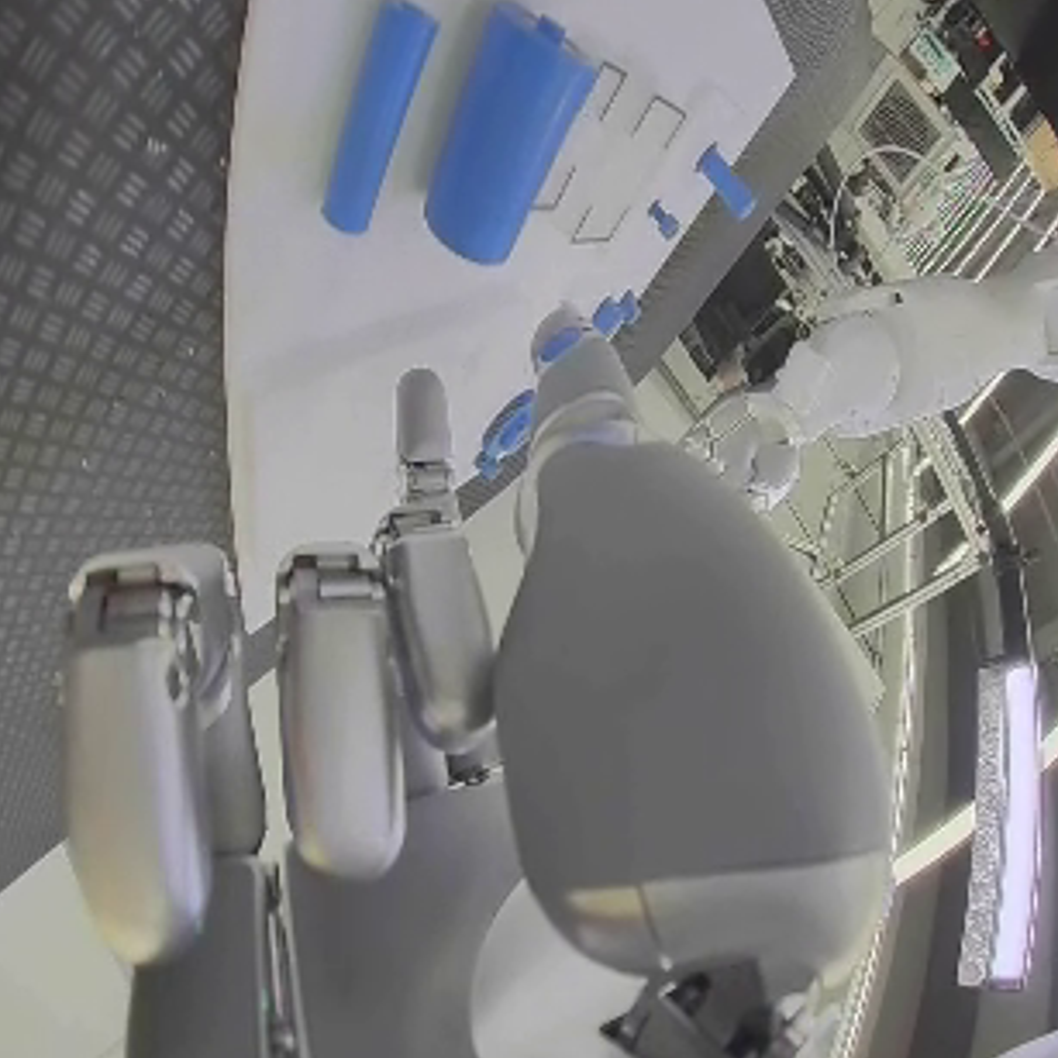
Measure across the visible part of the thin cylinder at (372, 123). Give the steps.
Physical size ~ 5.1 cm
Edges: (337, 230), (412, 5)
Size in the image = sqrt((412 - 337)**2 + (230 - 5)**2) = 237 px
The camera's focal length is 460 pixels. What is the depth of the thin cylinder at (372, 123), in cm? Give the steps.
Depth = focal length * physical size / size in the image = 460 * 5.1 / 237 = 9.9 cm
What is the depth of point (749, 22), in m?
0.19
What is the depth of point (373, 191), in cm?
11.0
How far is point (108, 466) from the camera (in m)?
0.12
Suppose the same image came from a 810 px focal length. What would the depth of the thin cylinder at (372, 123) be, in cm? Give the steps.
Depth = focal length * physical size / size in the image = 810 * 5.1 / 237 = 17.4 cm
